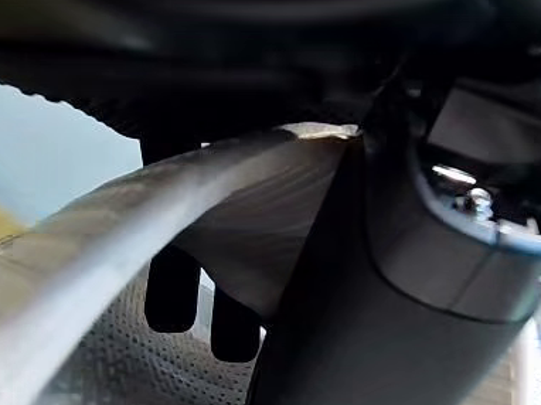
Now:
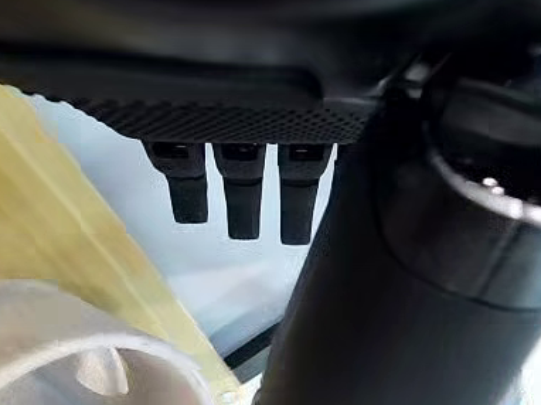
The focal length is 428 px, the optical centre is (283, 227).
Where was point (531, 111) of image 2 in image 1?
on the gripper
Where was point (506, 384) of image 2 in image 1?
on the gripper
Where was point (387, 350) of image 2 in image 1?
on the gripper
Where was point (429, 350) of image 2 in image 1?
on the gripper
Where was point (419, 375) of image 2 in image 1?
on the gripper
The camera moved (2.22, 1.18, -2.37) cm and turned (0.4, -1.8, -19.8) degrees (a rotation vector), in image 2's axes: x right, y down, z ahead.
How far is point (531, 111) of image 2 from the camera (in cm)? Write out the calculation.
Same point in image 1: it moves with the camera, so can't triangulate
Depth by eye ≈ 4.8 cm
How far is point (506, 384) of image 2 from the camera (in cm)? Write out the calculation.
Same point in image 1: it moves with the camera, so can't triangulate
Depth by eye ≈ 6.2 cm
